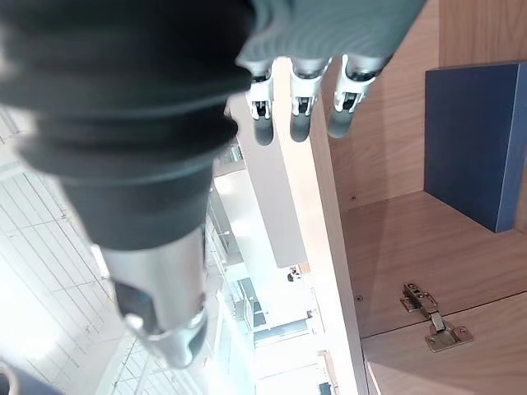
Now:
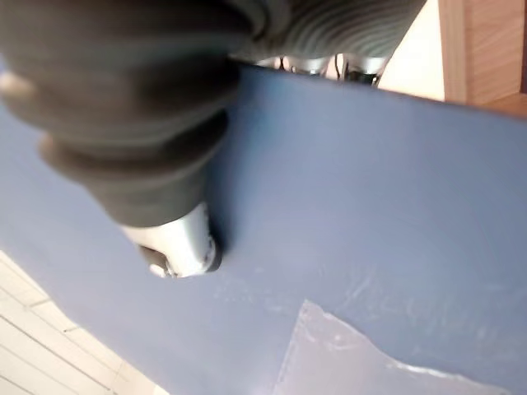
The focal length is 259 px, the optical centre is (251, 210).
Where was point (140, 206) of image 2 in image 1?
moved
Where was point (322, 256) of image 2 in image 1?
out of view
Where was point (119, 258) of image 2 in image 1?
out of view
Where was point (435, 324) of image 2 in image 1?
out of view
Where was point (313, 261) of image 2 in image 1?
out of view
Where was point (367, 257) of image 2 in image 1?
out of view
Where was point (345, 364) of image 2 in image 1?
out of view
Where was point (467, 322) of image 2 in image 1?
out of view
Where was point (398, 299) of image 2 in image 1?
out of view
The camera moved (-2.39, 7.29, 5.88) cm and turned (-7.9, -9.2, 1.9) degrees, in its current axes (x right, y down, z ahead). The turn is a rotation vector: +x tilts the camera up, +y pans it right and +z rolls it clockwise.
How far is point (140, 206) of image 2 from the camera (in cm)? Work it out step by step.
In image 1: it moved, so can't triangulate
Depth: about 6.7 cm
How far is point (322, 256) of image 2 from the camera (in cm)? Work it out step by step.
In image 1: out of view, so can't triangulate
Depth: about 8.1 cm
